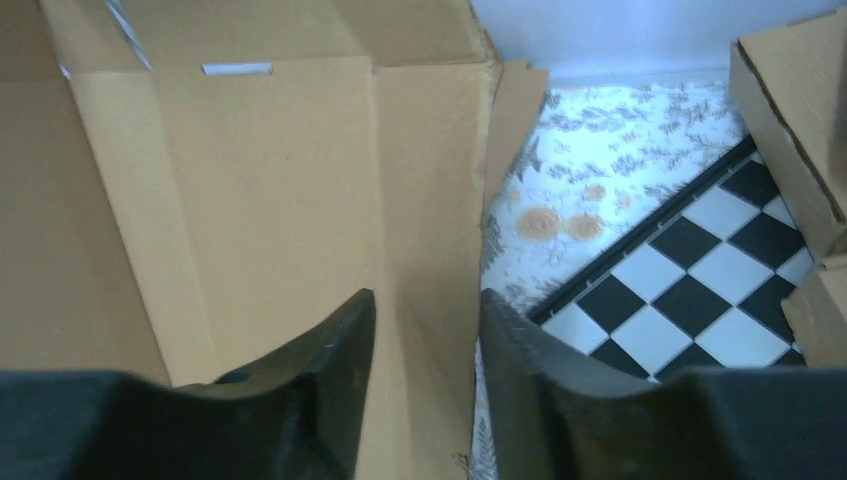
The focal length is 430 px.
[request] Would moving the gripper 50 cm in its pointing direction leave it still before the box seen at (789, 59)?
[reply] no
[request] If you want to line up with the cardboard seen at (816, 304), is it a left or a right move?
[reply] right
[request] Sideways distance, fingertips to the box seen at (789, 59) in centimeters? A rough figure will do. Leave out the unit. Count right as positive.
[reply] 26
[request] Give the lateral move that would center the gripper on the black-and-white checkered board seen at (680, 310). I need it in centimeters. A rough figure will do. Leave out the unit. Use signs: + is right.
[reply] 17
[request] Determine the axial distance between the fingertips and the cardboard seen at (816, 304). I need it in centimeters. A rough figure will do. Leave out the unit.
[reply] 4
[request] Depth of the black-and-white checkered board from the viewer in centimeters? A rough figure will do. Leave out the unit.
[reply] 29
